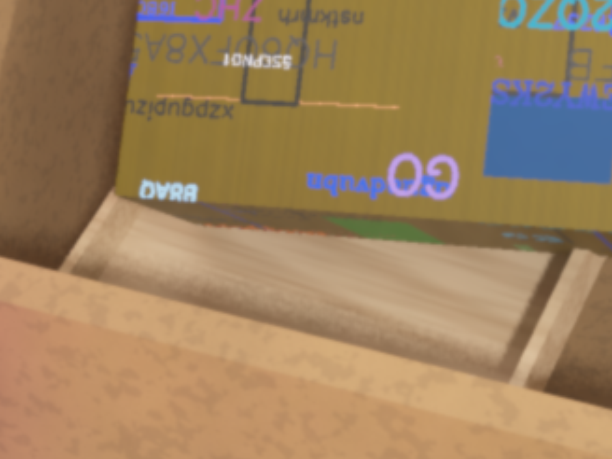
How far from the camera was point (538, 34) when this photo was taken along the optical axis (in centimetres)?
37.7

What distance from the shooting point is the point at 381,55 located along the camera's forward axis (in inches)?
15.36

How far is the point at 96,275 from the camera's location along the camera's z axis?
0.457 m

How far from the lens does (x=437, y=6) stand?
38.7cm

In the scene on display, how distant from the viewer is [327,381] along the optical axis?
0.311 metres

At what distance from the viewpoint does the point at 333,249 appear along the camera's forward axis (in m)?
0.444
